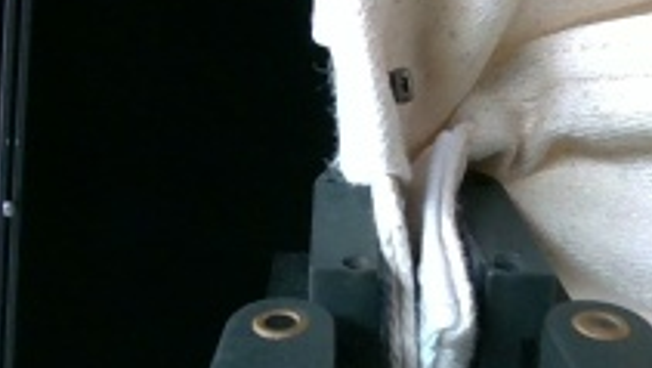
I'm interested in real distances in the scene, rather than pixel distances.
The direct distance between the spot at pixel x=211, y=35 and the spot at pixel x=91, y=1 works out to 191 millimeters.
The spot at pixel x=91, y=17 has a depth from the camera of 1044 millimeters.
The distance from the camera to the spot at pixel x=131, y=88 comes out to 1092 millimeters.
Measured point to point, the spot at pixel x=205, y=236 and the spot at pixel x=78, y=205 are 218 millimeters apart.
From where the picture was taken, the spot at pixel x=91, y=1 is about 1038 millimeters away.
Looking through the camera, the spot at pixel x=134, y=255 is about 1160 millimeters away.
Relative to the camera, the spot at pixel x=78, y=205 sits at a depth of 1107 millimeters.
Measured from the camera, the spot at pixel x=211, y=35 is 1113 millimeters away.
